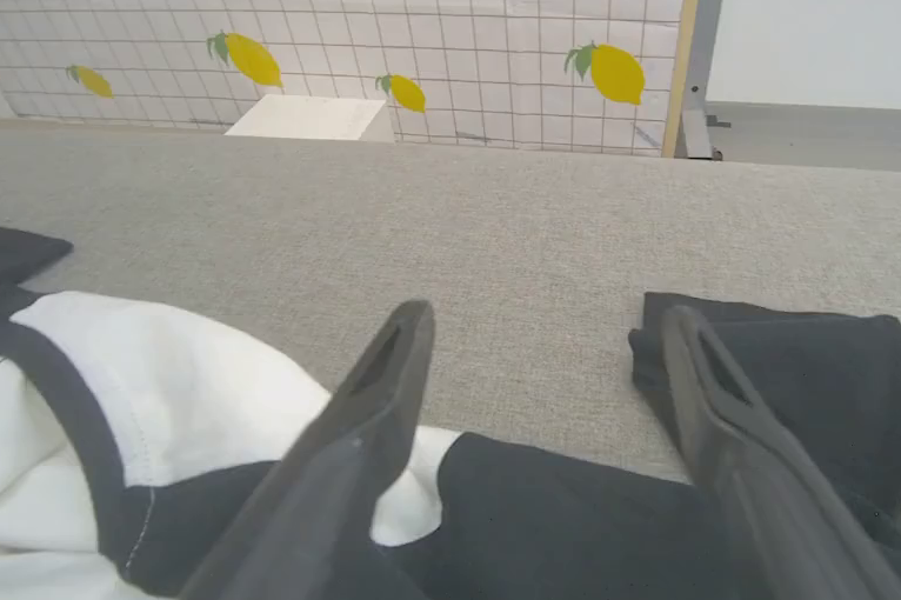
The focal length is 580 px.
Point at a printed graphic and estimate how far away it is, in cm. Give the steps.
Location: (601, 60)
Edge pixels: (575, 48), (641, 92)
Size in the image = sqrt((641 - 575)**2 + (92 - 48)**2) = 79 px
True size ~ 11.0 cm
Distance = focal length * true size / size in the image = 580 * 11.0 / 79 = 80.8 cm
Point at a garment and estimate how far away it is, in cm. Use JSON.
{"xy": [826, 364], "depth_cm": 22.7}
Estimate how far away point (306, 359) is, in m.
0.265
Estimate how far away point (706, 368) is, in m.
0.094
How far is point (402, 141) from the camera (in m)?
0.950
